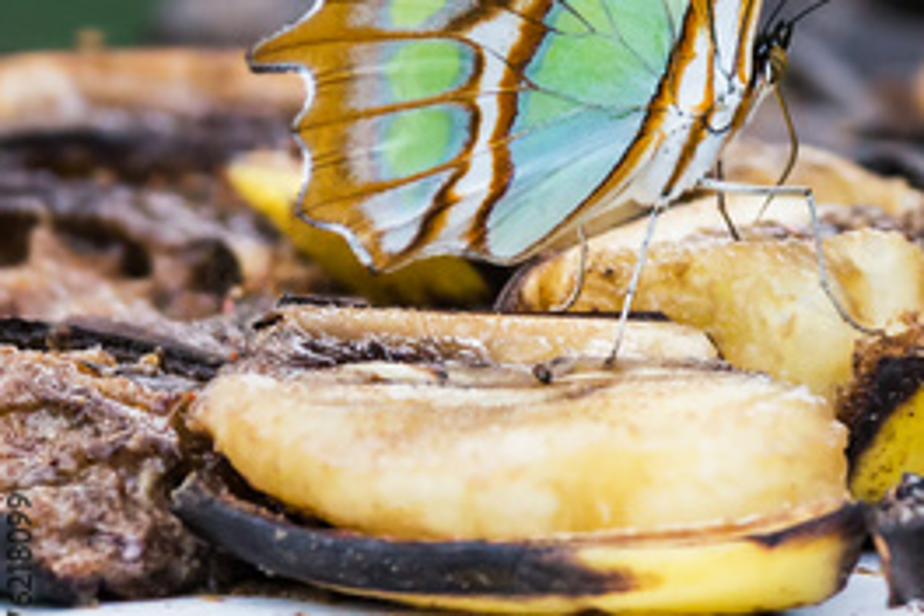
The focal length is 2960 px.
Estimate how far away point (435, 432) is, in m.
0.195
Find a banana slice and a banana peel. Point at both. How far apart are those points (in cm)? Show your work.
Banana slice: pixel (530, 470), depth: about 19.3 cm
Banana peel: pixel (544, 568), depth: about 19.1 cm
Gap in the image plane: about 0.6 cm
Depth gap = 19.3 - 19.1 = 0.2 cm
Total distance = sqrt(gap in the image plane^2 + depth gap^2) = sqrt(0.6^2 + 0.2^2) = 0.6 cm
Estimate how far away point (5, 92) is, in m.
0.339
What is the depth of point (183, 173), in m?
0.306
